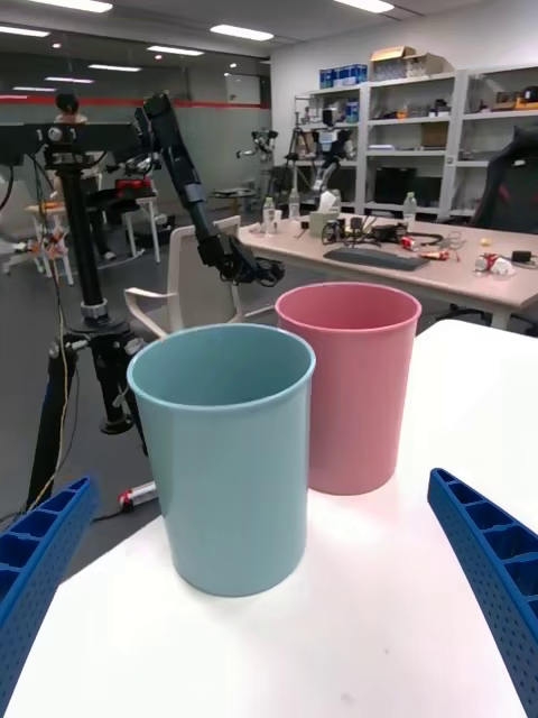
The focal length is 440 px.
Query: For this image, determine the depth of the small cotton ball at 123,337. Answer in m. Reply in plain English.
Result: I don't see the small cotton ball anywhere in the frame.
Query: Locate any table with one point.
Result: 369,629
